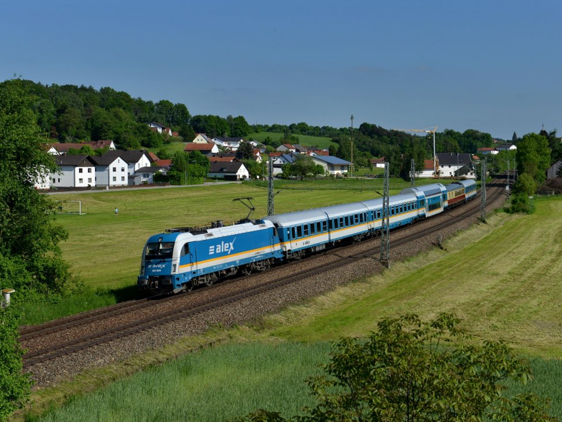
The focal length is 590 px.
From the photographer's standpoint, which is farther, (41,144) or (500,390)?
(41,144)

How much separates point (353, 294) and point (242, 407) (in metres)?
19.6

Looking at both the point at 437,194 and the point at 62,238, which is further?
the point at 437,194

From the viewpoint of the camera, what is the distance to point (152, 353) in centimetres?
2245

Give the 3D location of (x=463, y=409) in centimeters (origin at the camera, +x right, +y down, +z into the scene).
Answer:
(255, 278, 828)

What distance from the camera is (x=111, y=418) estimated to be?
52.1 feet

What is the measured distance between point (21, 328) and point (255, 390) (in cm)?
1253

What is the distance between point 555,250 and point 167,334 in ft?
135

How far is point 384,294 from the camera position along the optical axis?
3548 centimetres

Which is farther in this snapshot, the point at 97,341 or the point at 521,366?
the point at 97,341

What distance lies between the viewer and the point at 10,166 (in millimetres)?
29174

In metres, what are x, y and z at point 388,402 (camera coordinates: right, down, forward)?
(1.61, 2.86, 8.82)

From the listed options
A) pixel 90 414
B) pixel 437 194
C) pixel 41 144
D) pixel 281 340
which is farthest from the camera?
pixel 437 194

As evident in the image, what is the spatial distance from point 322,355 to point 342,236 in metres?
25.3

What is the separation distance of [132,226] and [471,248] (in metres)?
38.8

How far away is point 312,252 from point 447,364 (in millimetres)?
36151

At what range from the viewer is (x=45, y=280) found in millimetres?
32162

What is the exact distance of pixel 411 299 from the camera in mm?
33958

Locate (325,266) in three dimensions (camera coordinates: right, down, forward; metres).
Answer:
(2.94, 3.67, 38.90)

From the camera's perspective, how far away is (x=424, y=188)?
6974 centimetres

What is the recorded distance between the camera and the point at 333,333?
27283 mm

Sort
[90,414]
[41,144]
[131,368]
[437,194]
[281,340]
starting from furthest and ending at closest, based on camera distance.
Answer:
[437,194] → [41,144] → [281,340] → [131,368] → [90,414]

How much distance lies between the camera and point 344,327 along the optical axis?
2849 cm
